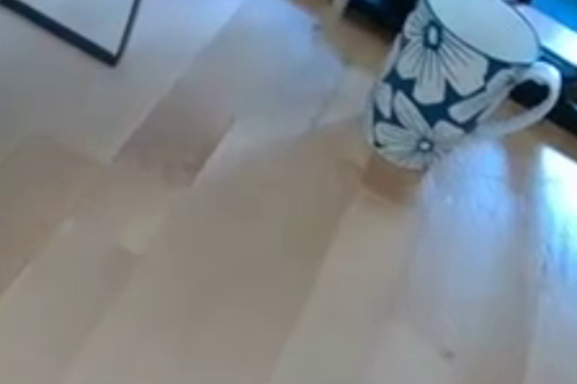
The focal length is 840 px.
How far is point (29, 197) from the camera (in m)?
0.465
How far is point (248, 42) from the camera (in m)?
0.629
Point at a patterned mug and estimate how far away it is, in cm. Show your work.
Location: (464, 52)
Endpoints: (419, 169), (511, 8)
Size in pixels = √((511 − 419)² + (169 − 8)²) = 185 px
Actual size ≈ 12.1 cm
Depth = focal length × actual size / size in pixels = 840 × 12.1 / 185 = 54.9 cm
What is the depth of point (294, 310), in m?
0.483
